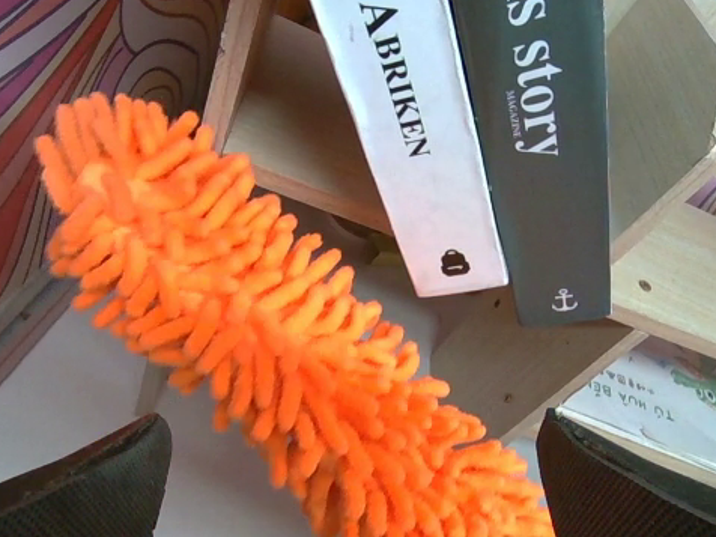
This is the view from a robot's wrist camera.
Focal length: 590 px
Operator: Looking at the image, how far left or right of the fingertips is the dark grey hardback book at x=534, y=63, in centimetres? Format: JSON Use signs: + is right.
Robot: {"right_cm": 5.3}
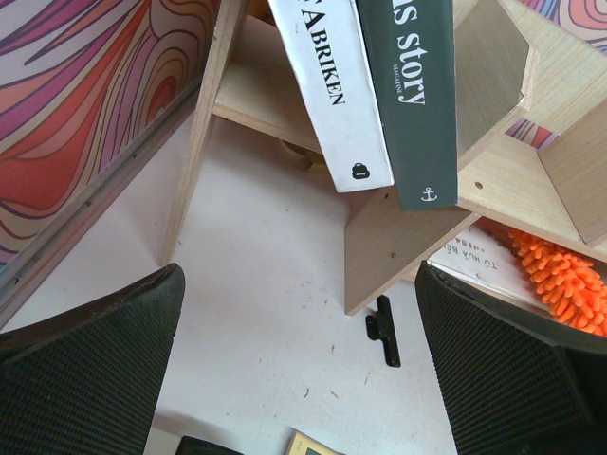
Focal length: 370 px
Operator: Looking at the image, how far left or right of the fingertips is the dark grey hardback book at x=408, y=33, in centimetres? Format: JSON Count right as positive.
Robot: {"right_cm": 5.0}
